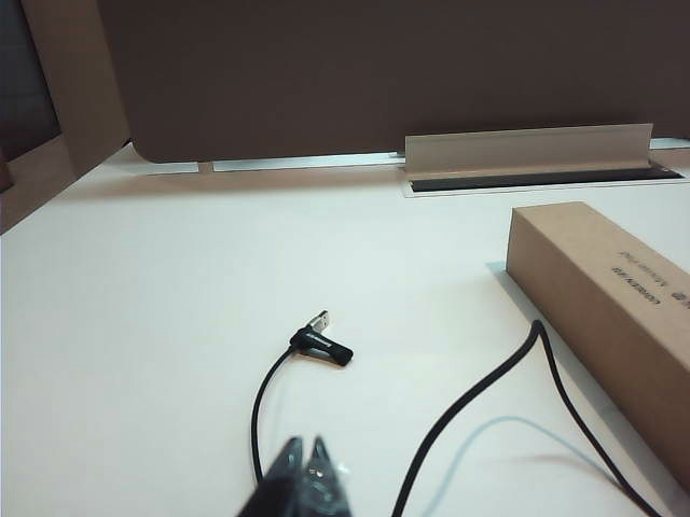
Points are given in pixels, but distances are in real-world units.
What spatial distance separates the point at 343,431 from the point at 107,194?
0.569 meters

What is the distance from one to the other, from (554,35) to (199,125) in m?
0.528

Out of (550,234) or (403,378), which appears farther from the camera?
(550,234)

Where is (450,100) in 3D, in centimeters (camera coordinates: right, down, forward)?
(14.3, -23.7, 73.1)

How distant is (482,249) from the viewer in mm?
511

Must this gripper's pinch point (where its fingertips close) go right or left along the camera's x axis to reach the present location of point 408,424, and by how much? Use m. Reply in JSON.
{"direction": "right", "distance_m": 0.043}

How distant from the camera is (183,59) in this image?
69.4 cm

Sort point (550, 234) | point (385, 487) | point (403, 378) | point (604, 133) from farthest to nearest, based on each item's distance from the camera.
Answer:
point (604, 133) → point (550, 234) → point (403, 378) → point (385, 487)

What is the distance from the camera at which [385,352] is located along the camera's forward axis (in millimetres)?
367

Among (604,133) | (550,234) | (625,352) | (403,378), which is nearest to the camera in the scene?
(625,352)

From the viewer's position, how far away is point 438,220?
0.581 metres

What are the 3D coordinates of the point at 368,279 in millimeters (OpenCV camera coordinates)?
(13, 19, 465)

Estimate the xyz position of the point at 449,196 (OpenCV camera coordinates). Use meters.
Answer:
(0.126, -0.084, 0.648)

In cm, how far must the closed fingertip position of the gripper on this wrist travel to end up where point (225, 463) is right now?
21.6

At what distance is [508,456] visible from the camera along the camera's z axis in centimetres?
28.1

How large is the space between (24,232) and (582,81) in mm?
780

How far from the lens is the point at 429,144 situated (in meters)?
0.729

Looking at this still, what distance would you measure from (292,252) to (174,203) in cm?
23.9

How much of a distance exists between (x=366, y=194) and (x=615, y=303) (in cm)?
40.9

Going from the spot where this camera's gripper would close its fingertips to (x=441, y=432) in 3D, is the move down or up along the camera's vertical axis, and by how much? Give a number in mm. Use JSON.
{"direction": "down", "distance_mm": 67}

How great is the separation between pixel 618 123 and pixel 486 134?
0.213m

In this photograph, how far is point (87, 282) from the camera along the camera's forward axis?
48.1 centimetres

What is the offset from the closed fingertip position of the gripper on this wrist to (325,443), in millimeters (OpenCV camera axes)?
(-8, 73, 200)

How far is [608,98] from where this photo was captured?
735mm

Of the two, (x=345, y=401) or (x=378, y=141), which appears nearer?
(x=345, y=401)

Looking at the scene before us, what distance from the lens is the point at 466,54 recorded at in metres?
0.699

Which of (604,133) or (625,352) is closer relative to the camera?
(625,352)
